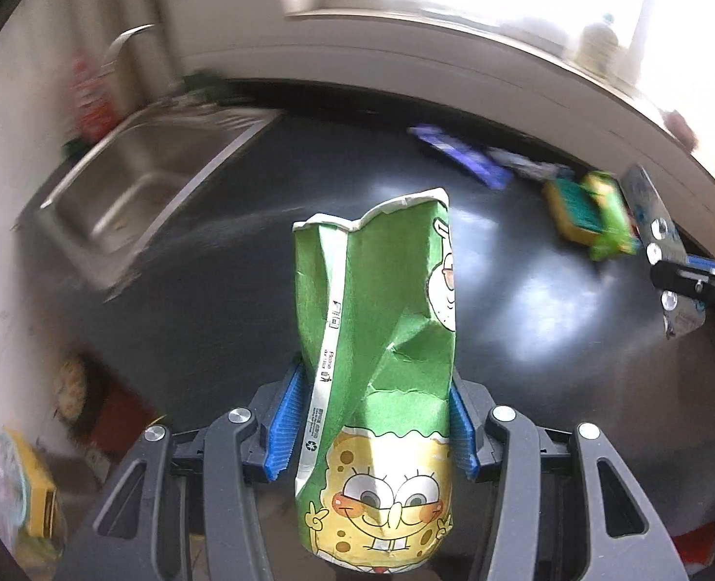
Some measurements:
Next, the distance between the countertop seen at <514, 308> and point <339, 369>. 23.3 cm
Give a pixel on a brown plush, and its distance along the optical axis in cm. brown plush not visible
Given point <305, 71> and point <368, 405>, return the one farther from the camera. point <305, 71>
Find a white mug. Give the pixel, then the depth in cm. can't see any white mug
